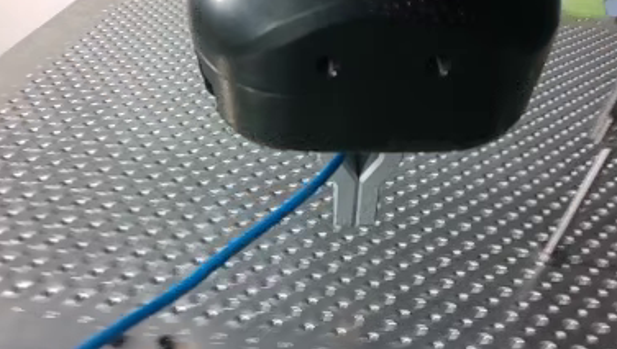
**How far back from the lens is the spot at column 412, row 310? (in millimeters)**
approximately 319 millimeters

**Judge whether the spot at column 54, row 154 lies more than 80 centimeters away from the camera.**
no

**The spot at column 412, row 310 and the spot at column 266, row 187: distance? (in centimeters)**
approximately 15.3 centimeters

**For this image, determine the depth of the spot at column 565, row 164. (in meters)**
approximately 0.462 meters

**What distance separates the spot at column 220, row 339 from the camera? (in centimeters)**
approximately 29.2 centimeters

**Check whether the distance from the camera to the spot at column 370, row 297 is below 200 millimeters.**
no

